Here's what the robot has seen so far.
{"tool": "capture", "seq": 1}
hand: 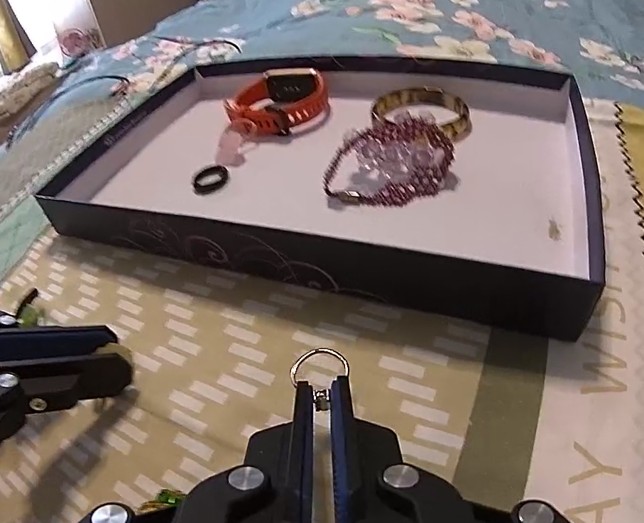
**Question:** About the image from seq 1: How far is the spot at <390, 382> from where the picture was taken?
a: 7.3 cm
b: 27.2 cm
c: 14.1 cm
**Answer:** c

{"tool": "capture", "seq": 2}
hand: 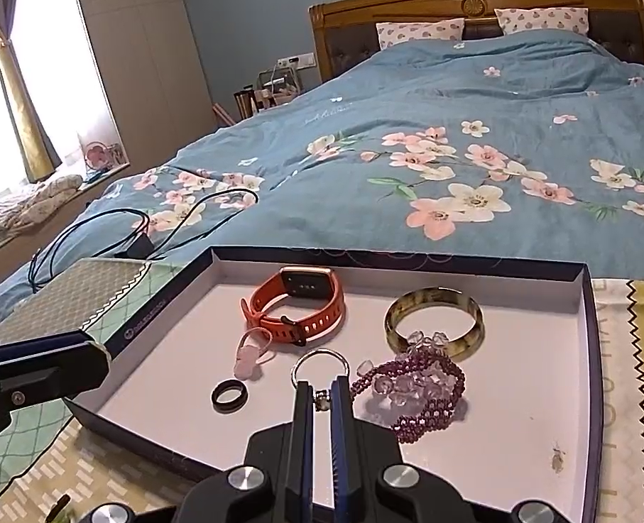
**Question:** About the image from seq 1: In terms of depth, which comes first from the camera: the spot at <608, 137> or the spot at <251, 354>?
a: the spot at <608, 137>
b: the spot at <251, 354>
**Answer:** b

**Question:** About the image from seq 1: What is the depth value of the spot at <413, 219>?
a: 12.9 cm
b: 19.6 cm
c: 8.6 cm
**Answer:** b

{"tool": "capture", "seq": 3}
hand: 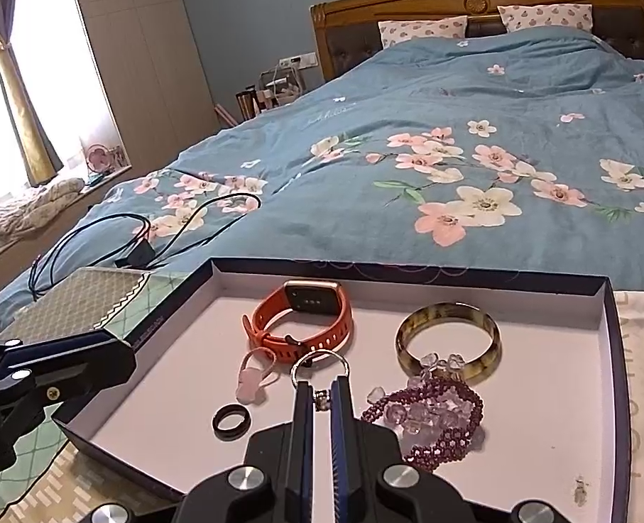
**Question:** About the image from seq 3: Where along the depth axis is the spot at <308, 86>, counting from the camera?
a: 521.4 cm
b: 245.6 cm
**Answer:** b

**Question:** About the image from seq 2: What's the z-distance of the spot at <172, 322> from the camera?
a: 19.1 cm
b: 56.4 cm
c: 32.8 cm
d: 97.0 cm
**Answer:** c

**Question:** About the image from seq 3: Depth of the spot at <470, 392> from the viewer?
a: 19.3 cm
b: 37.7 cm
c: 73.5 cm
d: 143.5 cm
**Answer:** a

